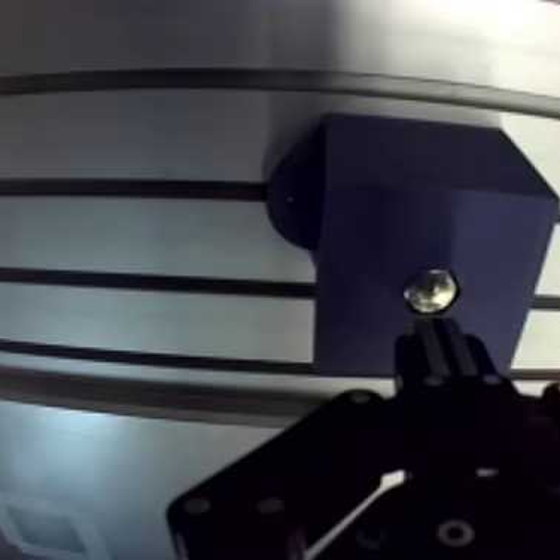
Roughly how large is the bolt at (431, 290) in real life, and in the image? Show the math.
Physical size ≈ 1.8 cm
Endpoints: (414, 309), (450, 272)
Size in pixels = √((450 - 414)² + (309 - 272)²) = 52 px
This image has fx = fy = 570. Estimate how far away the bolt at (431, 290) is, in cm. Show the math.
Depth = focal length × physical size / size in pixels = 570 × 1.8 / 52 = 19.7 cm
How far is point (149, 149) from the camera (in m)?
0.23
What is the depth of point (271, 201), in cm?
23.5
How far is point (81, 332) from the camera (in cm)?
28.4
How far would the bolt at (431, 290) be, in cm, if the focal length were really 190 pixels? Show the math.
Depth = focal length × physical size / size in pixels = 190 × 1.8 / 52 = 6.6 cm
